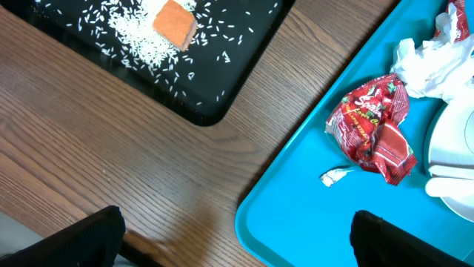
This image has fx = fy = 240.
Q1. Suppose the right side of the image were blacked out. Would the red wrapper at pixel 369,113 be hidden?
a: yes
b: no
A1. a

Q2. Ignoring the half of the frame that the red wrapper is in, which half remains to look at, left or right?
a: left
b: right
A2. a

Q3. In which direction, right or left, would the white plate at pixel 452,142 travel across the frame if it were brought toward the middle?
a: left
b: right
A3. a

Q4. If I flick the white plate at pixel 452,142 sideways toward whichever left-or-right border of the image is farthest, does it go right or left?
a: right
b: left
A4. b

